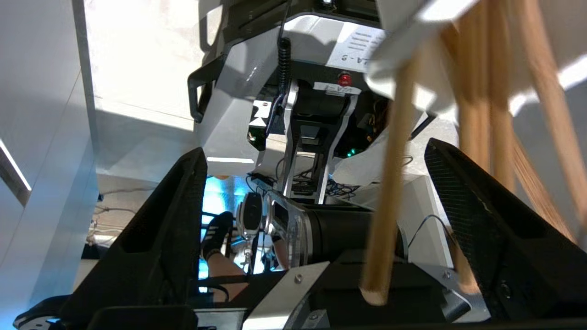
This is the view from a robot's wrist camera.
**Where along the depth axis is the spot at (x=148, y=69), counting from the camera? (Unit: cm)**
About 85.0cm

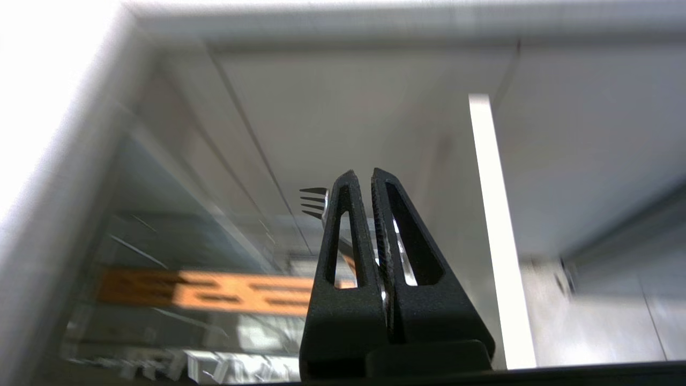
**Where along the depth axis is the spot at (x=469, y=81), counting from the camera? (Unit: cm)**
About 37.8cm

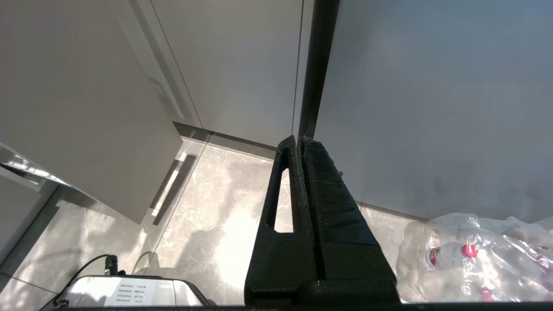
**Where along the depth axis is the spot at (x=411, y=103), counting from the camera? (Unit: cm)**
About 48.4cm

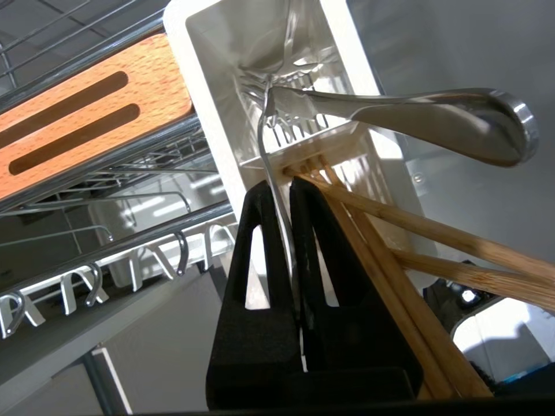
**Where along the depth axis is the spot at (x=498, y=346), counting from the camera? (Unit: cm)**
About 47.5cm

